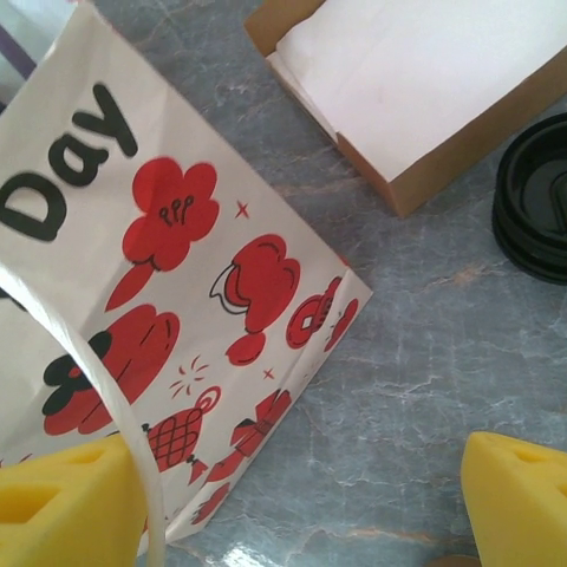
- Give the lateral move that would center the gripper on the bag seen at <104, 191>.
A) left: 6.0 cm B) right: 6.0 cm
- A
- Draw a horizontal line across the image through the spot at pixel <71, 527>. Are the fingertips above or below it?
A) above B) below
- A
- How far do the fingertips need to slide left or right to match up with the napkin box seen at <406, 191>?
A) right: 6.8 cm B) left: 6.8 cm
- A
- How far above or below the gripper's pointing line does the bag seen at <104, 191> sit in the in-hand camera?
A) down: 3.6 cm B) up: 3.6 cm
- B
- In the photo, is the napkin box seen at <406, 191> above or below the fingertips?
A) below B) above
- B
